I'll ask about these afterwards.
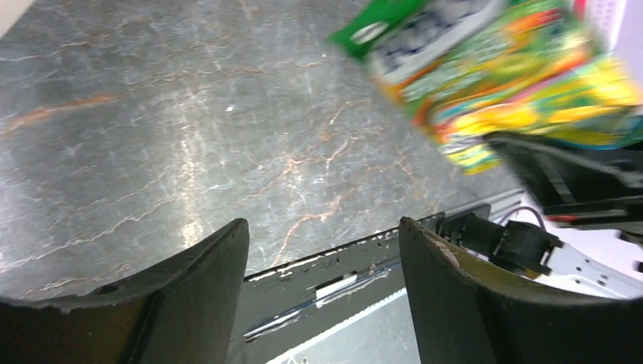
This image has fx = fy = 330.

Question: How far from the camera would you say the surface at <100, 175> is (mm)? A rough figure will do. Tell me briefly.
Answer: Roughly 215 millimetres.

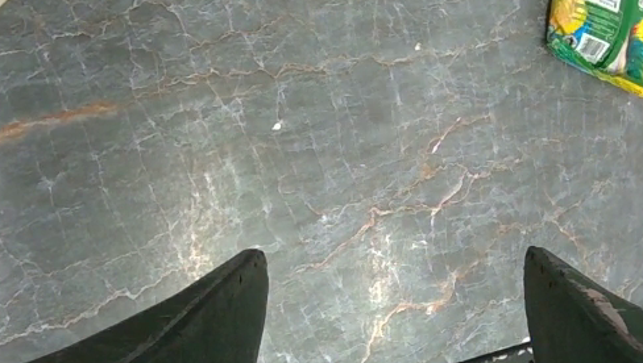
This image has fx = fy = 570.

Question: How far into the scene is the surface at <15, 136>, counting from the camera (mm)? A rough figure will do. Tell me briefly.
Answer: That's 249 millimetres.

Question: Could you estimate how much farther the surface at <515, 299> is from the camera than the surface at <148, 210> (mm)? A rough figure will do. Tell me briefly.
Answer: Something like 135 millimetres.

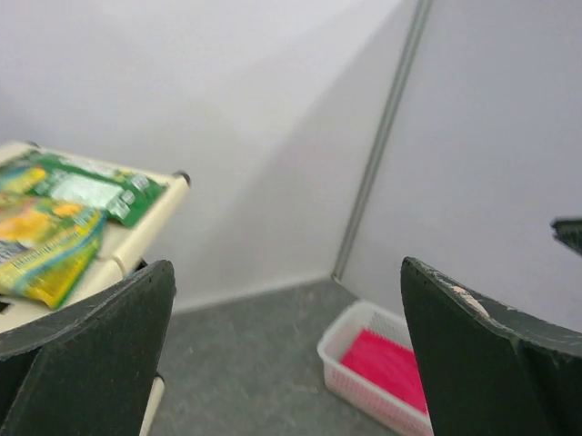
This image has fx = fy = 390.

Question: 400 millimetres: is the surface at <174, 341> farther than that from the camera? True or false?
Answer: True.

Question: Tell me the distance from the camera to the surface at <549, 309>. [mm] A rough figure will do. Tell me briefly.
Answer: Somewhere near 810 millimetres.

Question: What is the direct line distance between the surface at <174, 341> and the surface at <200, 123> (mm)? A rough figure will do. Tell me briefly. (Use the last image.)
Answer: 473 millimetres

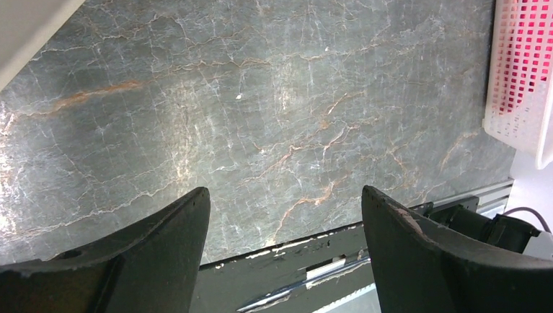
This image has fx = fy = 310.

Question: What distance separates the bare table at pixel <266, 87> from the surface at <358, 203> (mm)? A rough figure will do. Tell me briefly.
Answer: Best guess: 212 millimetres.

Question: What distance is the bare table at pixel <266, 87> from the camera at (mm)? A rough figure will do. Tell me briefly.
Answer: It's 283 millimetres away.

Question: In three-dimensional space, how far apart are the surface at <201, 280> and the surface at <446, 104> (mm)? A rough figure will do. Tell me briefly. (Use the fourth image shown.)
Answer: Estimated: 420 millimetres.

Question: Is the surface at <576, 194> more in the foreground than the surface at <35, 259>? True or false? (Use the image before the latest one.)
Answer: False.

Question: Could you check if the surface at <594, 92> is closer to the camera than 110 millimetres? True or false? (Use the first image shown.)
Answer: False.

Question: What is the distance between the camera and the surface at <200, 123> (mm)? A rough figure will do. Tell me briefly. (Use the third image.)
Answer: Estimated at 803 millimetres.

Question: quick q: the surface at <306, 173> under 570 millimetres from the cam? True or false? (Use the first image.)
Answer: True.

